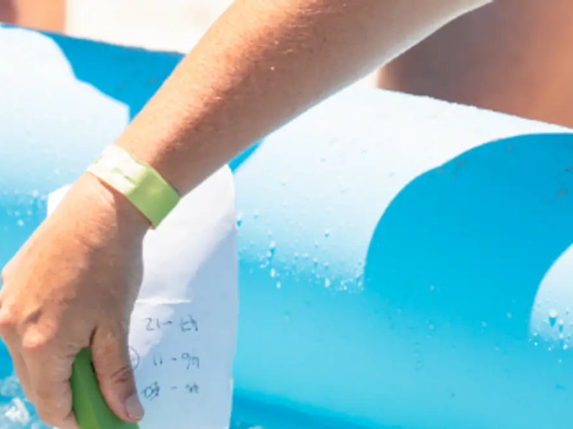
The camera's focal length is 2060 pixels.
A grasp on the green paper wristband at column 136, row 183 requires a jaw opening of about 0.02 metres.
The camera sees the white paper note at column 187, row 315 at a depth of 1.37 metres.
